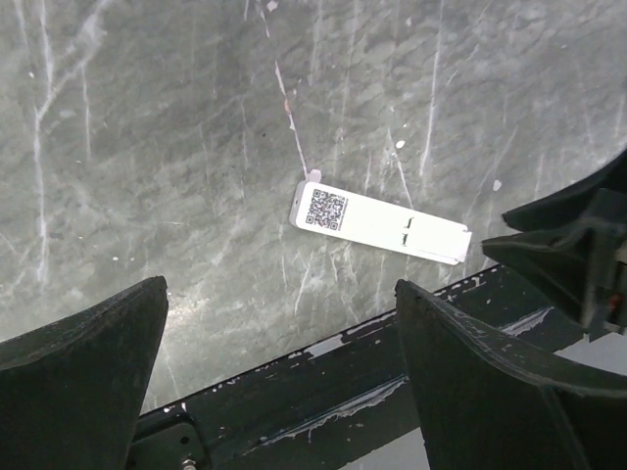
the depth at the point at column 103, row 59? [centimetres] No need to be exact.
Approximately 27 centimetres.
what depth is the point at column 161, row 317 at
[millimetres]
Approximately 141 millimetres.
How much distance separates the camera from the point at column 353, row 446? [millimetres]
Approximately 367 millimetres.
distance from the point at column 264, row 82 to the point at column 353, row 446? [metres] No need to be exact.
Approximately 0.31 metres.
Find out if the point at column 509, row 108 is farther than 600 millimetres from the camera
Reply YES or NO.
NO.
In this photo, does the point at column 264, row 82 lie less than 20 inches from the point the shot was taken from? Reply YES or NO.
YES.
